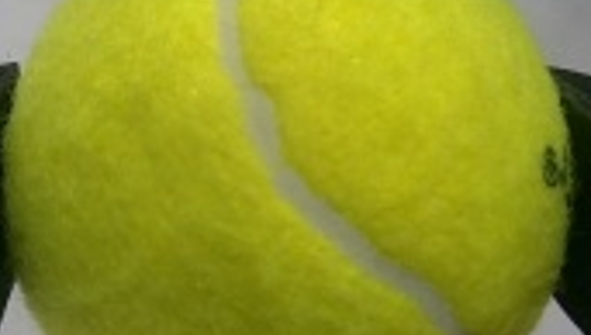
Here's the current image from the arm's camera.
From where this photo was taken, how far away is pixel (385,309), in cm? 7.6 cm.
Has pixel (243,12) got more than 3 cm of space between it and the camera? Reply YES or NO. YES.
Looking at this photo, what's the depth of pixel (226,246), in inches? 2.9 in.
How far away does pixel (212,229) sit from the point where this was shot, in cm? 7.4 cm.
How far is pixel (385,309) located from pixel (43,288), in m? 0.040 m.
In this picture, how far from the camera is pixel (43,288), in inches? 3.4 in.
